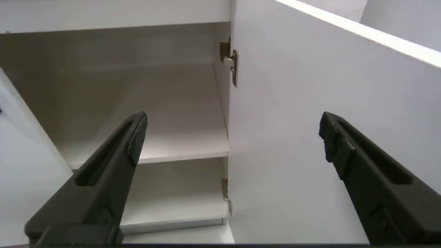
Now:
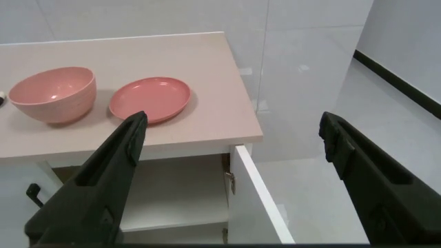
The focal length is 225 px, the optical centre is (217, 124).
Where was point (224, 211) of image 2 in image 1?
[224, 142]
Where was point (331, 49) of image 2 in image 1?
out of view
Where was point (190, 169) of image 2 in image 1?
[183, 105]
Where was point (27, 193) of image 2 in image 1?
out of view
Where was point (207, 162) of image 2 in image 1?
[204, 99]
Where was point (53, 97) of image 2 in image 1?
out of view
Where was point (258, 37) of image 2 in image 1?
out of view
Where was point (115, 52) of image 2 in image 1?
out of view
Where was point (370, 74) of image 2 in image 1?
hidden
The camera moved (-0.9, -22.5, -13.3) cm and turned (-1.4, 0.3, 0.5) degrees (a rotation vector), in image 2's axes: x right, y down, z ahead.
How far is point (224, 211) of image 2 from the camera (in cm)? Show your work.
Same point in image 1: (224, 142)
Lens distortion: small
With the camera's turn undone = (224, 142) rotated by (1.4, -0.3, -0.5) degrees = (223, 136)
Shift in y = 136 - 211 = -75 px
Pixels from centre = 136 - 124 = 12 px
Depth = (focal length * move down - pixels from centre * move ahead) / shift = (225 * (-22.5) - 12 * (-13.3)) / (-75) = (-5062.5 - (-159.6)) / (-75) = -4902.9 / (-75) = 65.4 cm
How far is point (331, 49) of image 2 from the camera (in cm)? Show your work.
Same point in image 1: out of view, so can't triangulate
Depth by eye ~ 91.8 cm
